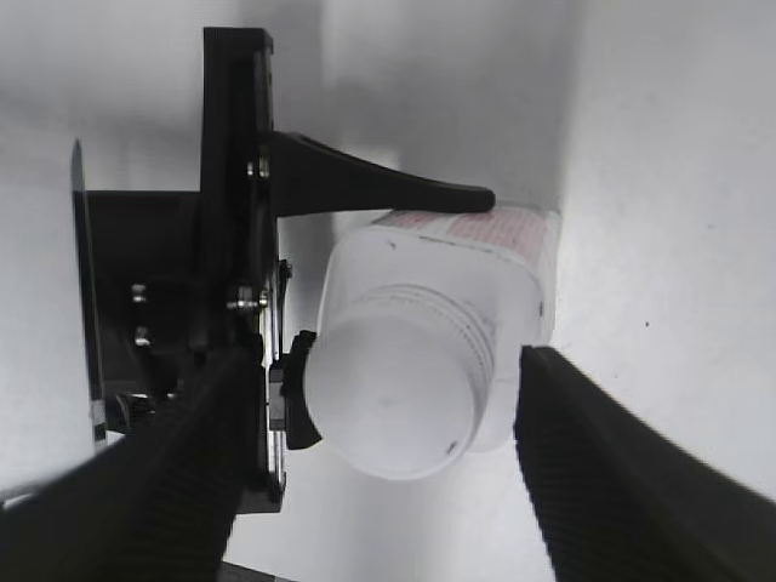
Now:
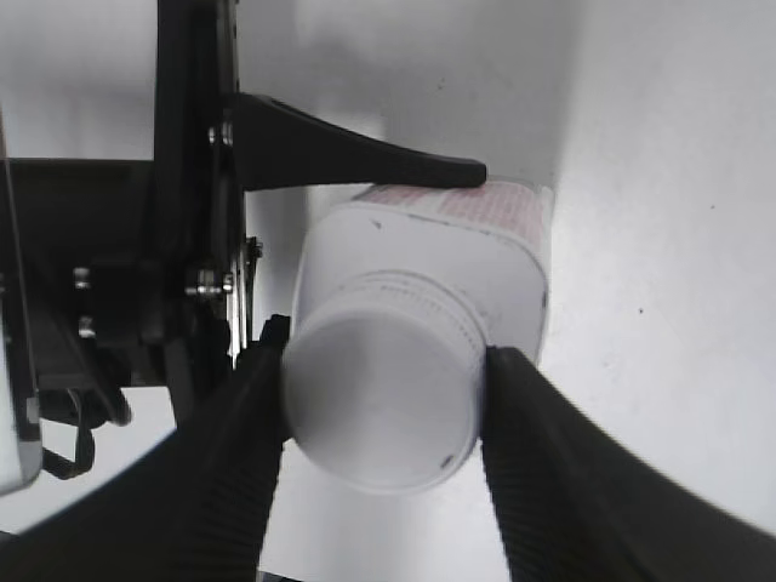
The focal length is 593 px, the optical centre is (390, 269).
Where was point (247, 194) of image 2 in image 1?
[280, 220]
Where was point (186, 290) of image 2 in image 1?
[227, 304]
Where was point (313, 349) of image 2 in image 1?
[331, 351]
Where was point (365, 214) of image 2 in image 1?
[381, 235]
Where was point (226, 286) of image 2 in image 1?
[262, 301]
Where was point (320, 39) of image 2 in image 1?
[344, 80]
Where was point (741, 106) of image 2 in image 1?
[731, 131]
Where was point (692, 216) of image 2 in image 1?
[691, 234]
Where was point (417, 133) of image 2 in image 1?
[433, 162]
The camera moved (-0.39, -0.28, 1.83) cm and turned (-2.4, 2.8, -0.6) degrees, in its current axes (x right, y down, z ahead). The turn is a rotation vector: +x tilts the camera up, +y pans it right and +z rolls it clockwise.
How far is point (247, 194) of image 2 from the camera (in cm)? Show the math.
Same point in image 1: (280, 220)
Lens distortion: small
Without the rotation = (280, 220) rotated by (2.4, -2.8, 0.6) degrees = (250, 193)
Disparity in x = 250 - 247 = 3 px, too small to triangulate
Depth by eye ~ 23.5 cm
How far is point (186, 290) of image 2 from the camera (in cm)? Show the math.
Same point in image 1: (227, 304)
Lens distortion: small
Without the rotation = (227, 304) rotated by (2.4, -2.8, 0.6) degrees = (195, 278)
Disparity in y = 278 - 290 = -12 px
Pixels from centre = 278 - 269 = 9 px
Depth = (focal length * move down - pixels from centre * move ahead) / disparity = (593 * (-0.28) - 9 * 1.83) / (-12) = (-166.04 - 16.47) / (-12) = -182.51 / (-12) = 15.2 cm
